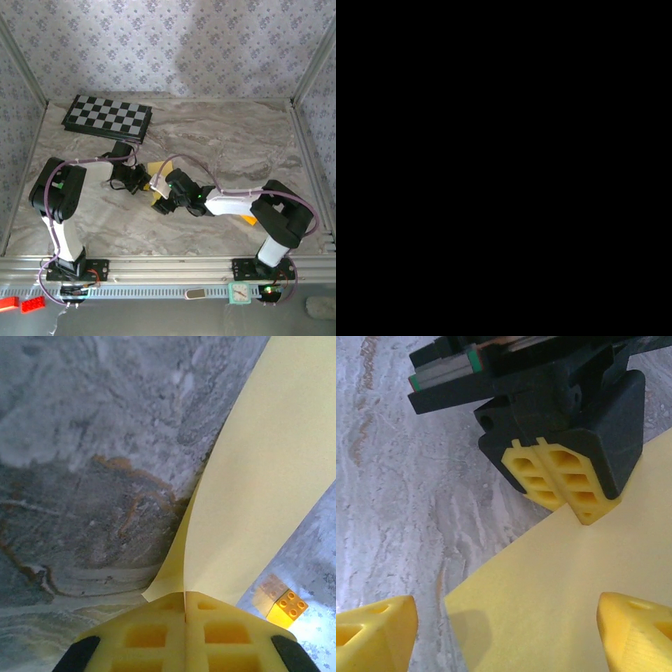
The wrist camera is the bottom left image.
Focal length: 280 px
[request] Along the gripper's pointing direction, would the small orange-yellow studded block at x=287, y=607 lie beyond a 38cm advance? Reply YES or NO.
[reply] NO
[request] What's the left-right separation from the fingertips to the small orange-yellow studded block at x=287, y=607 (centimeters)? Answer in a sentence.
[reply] My estimate is 13.9cm right.
